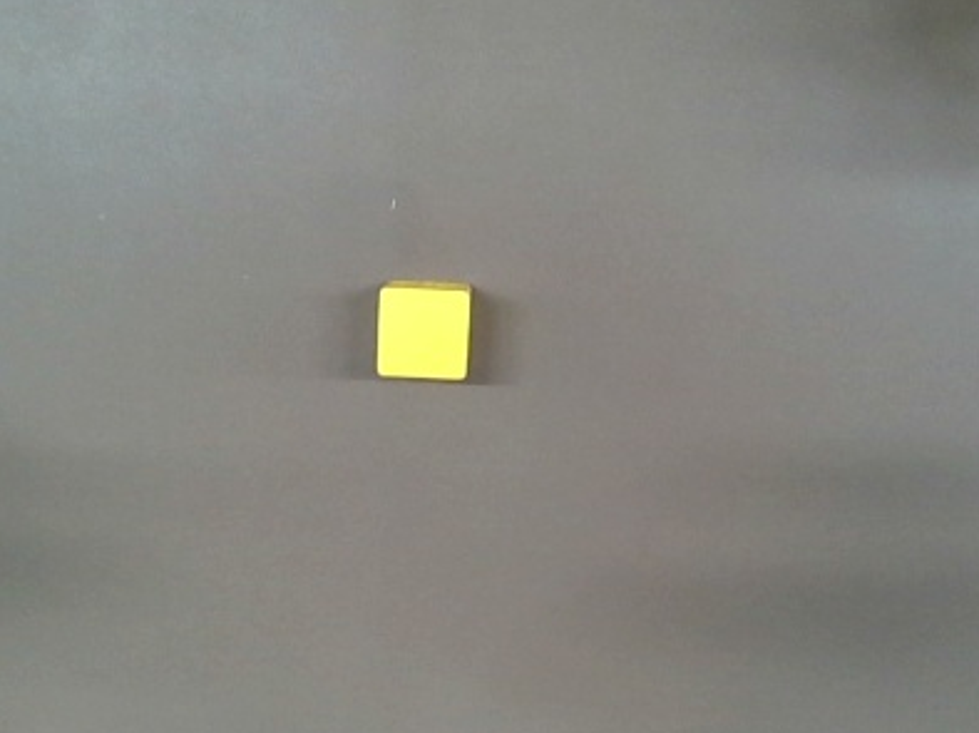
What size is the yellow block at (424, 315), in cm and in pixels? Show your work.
Actual size: about 5.3 cm
Edge pixels: (421, 377), (426, 280)
Size in the image = sqrt((426 - 421)^2 + (377 - 280)^2) = 97 px
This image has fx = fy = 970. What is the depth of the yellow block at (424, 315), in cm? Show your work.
Depth = focal length * actual size / size in the image = 970 * 5.3 / 97 = 53.0 cm
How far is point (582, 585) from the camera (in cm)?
61.3
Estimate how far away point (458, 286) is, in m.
0.541
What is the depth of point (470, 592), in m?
0.616
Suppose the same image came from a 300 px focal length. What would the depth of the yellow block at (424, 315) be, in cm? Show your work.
Depth = focal length * actual size / size in the image = 300 * 5.3 / 97 = 16.4 cm
